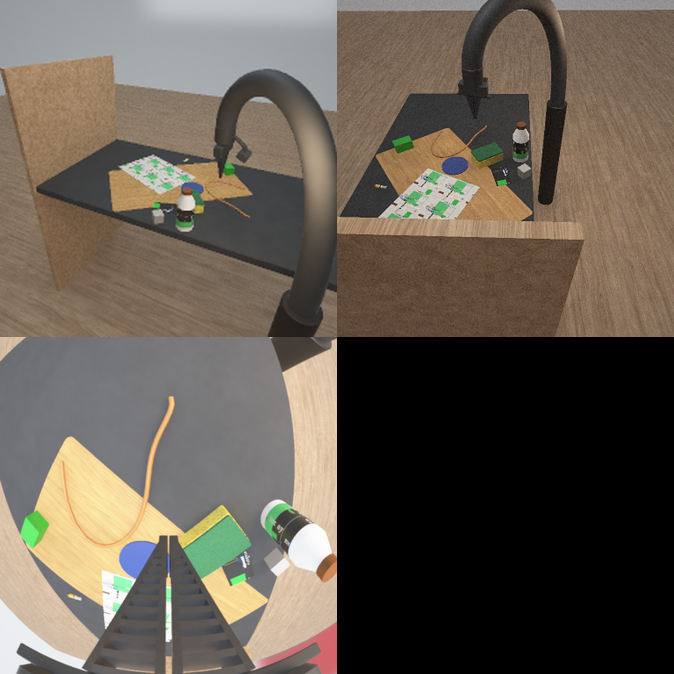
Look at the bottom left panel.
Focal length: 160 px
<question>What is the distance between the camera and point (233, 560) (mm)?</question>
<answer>265 mm</answer>
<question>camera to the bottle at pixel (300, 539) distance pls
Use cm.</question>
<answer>14.0 cm</answer>
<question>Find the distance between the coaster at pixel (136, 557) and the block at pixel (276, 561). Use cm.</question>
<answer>24.6 cm</answer>
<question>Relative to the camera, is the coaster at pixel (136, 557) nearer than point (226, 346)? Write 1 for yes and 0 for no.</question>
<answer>0</answer>
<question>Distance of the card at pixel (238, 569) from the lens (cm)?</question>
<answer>27.3 cm</answer>
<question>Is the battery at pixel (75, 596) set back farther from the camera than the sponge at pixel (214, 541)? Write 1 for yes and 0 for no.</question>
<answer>1</answer>
